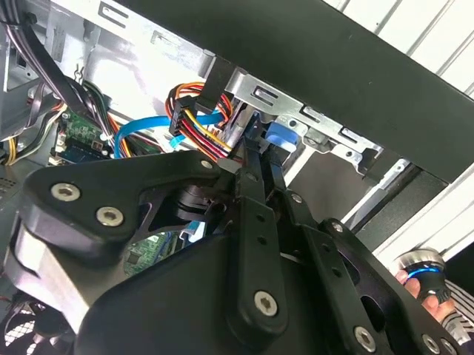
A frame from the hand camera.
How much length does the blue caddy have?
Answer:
1.7 cm
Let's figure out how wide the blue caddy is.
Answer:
1.1 cm
